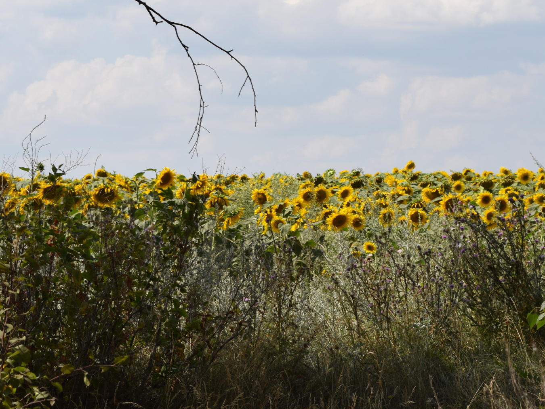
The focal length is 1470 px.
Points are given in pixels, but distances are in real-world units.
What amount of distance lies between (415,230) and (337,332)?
4076 millimetres

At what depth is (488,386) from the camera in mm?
7375

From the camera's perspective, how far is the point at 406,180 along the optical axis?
17188mm

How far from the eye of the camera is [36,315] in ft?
24.1

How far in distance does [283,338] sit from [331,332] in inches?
46.1

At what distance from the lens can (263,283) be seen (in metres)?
10.1

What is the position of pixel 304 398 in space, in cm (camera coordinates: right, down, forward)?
(19, 112, 856)

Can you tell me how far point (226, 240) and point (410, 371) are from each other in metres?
3.00

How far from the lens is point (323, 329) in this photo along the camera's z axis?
10313 mm

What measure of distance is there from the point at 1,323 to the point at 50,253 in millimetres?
1231

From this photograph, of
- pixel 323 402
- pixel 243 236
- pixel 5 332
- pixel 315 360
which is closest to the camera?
pixel 5 332

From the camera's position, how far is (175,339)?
8.15 m

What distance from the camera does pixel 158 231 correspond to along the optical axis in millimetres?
8028

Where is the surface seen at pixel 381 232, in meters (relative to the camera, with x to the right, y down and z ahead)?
(0.94, 0.25, 12.72)

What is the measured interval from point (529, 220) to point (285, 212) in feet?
7.38

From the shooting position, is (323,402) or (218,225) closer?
(323,402)

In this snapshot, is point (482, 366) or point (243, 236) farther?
point (243, 236)

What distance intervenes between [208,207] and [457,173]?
848cm

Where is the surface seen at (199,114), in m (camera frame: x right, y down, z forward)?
(-0.41, -0.50, 8.26)

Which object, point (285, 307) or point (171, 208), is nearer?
point (171, 208)

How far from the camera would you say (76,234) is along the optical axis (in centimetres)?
727

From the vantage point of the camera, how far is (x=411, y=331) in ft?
32.5

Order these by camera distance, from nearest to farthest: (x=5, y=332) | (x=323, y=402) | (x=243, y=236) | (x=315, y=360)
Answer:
(x=5, y=332)
(x=323, y=402)
(x=315, y=360)
(x=243, y=236)
